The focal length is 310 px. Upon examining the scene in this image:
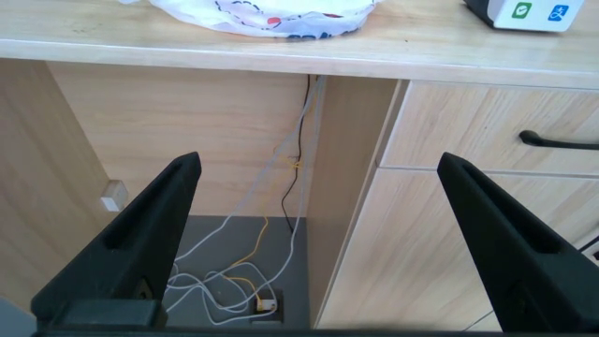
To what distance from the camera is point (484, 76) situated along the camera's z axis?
322 millimetres

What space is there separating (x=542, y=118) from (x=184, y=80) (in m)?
0.777

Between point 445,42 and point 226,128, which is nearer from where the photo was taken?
point 445,42

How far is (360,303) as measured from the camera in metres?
0.724

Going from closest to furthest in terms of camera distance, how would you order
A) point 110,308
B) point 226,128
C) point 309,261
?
point 110,308, point 226,128, point 309,261

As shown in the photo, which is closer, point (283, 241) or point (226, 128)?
point (226, 128)

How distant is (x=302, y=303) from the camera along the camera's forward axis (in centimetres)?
105.8

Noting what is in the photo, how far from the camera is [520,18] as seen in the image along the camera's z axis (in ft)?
1.158

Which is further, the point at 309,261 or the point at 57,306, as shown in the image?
the point at 309,261

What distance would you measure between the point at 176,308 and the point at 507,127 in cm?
106.1

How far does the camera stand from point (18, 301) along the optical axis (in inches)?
29.34

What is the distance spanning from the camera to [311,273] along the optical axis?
100.5 cm

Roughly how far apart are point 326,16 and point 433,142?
0.210 m

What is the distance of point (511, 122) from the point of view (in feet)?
1.236

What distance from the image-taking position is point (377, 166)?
1.351ft

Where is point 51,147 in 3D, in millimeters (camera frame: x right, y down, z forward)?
(-661, -75, 817)

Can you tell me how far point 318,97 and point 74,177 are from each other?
2.474ft

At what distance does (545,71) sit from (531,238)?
327mm

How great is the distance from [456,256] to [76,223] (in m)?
1.029

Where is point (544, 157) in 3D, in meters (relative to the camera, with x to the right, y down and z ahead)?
(0.353, -0.025, 0.434)

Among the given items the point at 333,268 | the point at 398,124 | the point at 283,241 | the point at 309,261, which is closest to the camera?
the point at 398,124

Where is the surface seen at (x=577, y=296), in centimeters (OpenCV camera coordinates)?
(6.3, 2.7, 6.9)

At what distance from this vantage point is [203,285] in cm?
106.8
